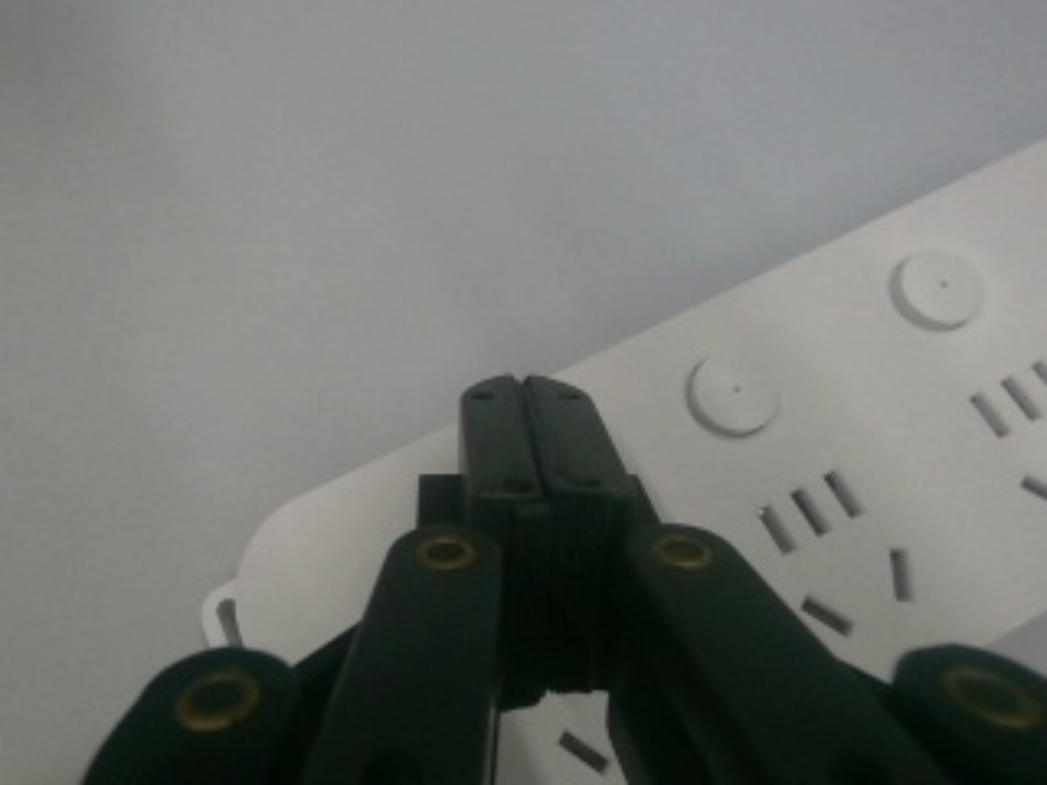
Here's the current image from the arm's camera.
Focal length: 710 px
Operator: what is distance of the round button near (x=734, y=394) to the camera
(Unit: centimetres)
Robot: The depth is 11.5 centimetres.
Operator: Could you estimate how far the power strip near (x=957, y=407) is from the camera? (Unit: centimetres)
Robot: About 11.4 centimetres.
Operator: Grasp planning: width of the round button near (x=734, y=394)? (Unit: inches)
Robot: I'd estimate 0.6 inches.
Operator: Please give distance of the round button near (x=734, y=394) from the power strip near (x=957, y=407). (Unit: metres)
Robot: Close to 0.036 metres.
